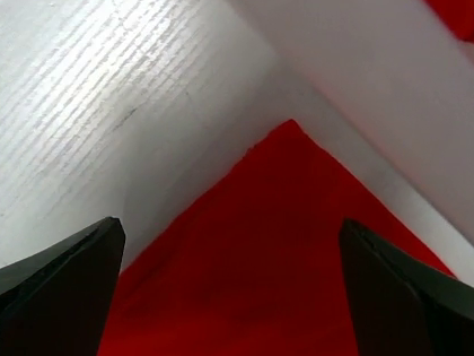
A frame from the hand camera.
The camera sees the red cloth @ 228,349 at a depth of 6.8 inches.
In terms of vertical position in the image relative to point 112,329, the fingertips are further up.
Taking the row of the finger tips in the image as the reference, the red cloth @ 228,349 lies below it.
